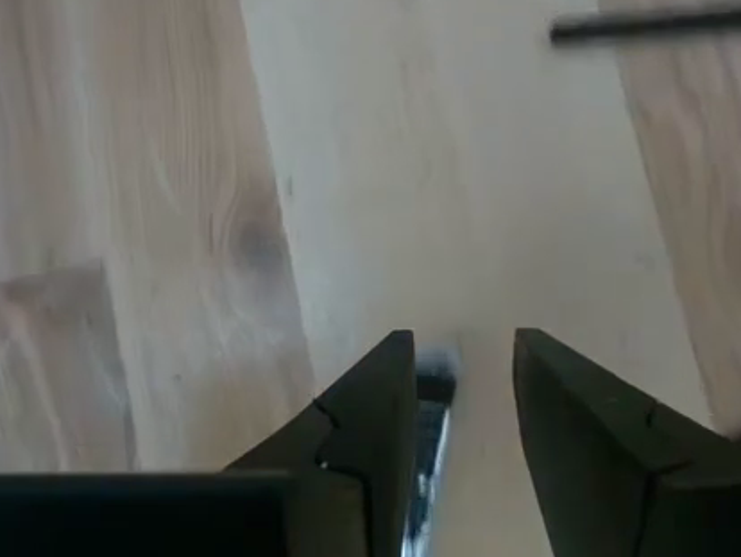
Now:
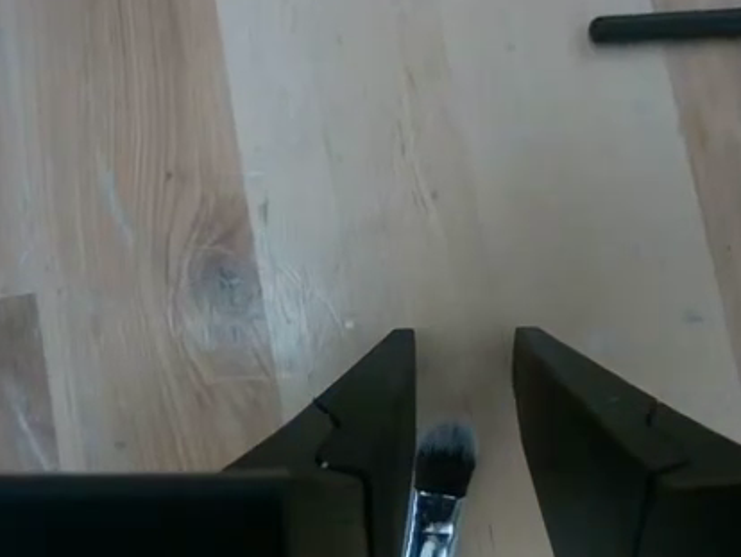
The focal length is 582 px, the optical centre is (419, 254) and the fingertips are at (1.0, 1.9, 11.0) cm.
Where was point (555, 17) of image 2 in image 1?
[520, 16]
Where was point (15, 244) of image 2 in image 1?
[85, 217]
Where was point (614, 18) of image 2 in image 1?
[571, 21]
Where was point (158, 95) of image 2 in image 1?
[199, 94]
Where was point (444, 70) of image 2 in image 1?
[434, 70]
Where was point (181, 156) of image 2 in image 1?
[219, 142]
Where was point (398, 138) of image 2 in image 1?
[397, 128]
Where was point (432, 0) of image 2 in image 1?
[420, 10]
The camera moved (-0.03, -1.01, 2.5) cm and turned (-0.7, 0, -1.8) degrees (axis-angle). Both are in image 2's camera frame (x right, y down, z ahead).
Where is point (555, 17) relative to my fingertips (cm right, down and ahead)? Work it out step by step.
Match in image 1: (520, 16)
Lens distortion: small
Corrected for the turn = (520, 16) rotated by (0.7, 0, 1.8) degrees = (528, 11)
Parallax in x = 528 - 555 = -27 px
Pixels from centre = 528 - 419 = 109 px
Depth = (focal length * move right - pixels from centre * move ahead) / parallax = (582 * (-0.03) - 109 * 2.5) / (-27) = (-17.46 - 272.5) / (-27) = -289.96 / (-27) = 10.7 cm
Right of the camera = (x - centre x) * depth / focal length = (555 - 419) * 10.7 / 582 = 2.5 cm
Down from the camera = (y - centre y) * depth / focal length = (17 - 254) * 10.7 / 582 = -4.4 cm
From the fingertips = (right, down, depth) - fingertips = (2.5, -4.4, 10.7) - (1.0, 1.9, 11.0) = (1.5, -6.3, -0.3) cm
Is that point where the fingertips would close? no
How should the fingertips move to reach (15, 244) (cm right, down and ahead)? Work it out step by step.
Match in image 1: (85, 217)
Lens distortion: small
Corrected for the turn = (85, 217) rotated by (0.7, 0, 1.8) degrees = (86, 199)
Parallax in x = 86 - 15 = 71 px
Pixels from centre = 86 - 419 = -333 px
Depth = (focal length * move right - pixels from centre * move ahead) / parallax = (582 * (-0.03) - (-333) * 2.5) / 71 = (-17.46 - (-832.5)) / 71 = 815.04 / 71 = 11.5 cm
Right of the camera = (x - centre x) * depth / focal length = (15 - 419) * 11.5 / 582 = -8.0 cm
Down from the camera = (y - centre y) * depth / focal length = (244 - 254) * 11.5 / 582 = -0.2 cm
From the fingertips = (right, down, depth) - fingertips = (-8.0, -0.2, 11.5) - (1.0, 1.9, 11.0) = (-9.0, -2.1, 0.5) cm
Is that point where the fingertips would close? no
